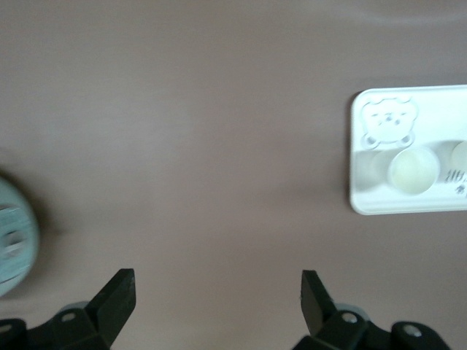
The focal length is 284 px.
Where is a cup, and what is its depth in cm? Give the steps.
Position in the image: (412, 172)
Opposite edges: (413, 148), (413, 194)
Size in pixels = 194 - 148 = 46 px
Actual size ~ 7.9 cm
Distance from the camera = focal length * actual size / size in pixels = 284 * 7.9 / 46 = 48.8 cm
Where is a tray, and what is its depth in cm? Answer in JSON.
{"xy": [438, 109], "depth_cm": 49.4}
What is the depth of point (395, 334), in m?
0.095
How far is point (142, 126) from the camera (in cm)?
49.7
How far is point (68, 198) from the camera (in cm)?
51.5
